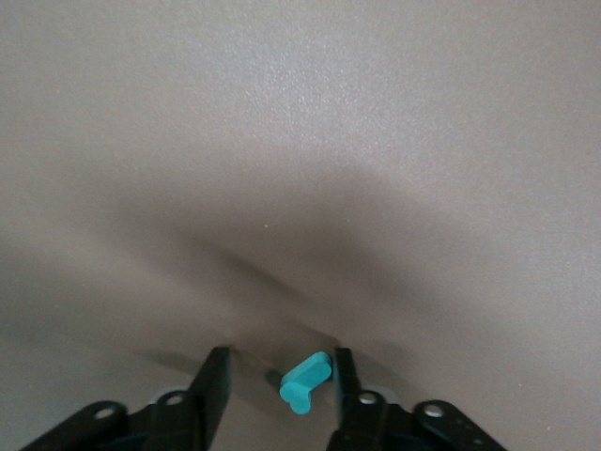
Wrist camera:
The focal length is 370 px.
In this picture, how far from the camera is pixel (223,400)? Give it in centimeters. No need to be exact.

I'd say 15 cm.

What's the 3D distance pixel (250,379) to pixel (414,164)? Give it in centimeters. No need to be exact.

I'd say 11 cm.

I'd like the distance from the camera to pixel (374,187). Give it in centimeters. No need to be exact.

Approximately 14 cm.

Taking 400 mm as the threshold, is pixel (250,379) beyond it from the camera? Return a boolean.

False

